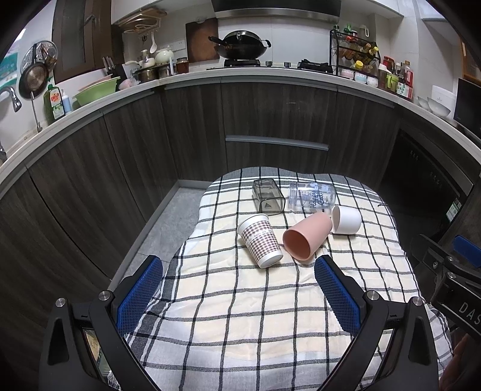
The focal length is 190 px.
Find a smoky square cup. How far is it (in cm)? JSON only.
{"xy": [268, 197], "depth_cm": 42.8}
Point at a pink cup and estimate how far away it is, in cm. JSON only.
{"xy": [305, 236], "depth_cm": 31.8}
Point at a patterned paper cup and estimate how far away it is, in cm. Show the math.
Location: (260, 241)
Edge pixels: (249, 217), (271, 265)
Apparent size = sqrt((271 - 249)**2 + (265 - 217)**2) = 53 px
Real size ~ 10.2 cm
Distance from the camera = focal length * real size / apparent size = 190 * 10.2 / 53 = 36.6 cm
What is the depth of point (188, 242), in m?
0.401
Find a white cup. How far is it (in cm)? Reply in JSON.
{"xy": [347, 220], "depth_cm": 36.0}
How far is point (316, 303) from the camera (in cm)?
28.2
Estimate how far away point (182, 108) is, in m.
0.913
